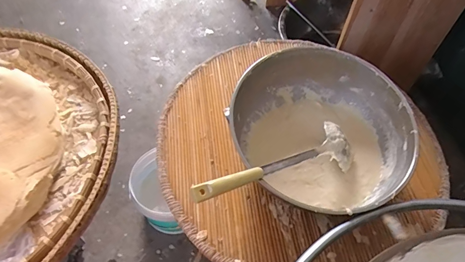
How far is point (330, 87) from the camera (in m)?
0.622
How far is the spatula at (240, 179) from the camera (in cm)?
61.2
